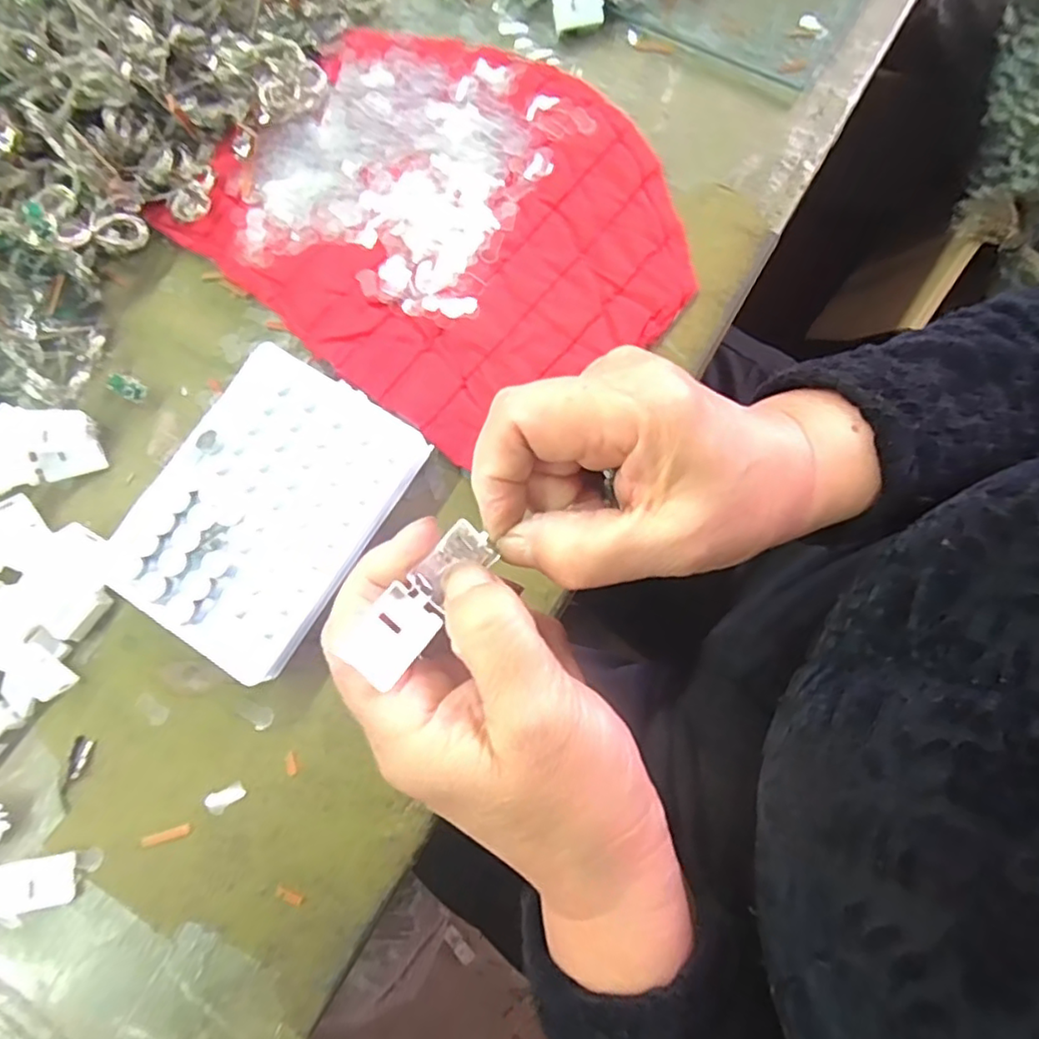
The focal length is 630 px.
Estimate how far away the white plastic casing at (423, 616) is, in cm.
18.9
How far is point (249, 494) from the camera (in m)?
0.28
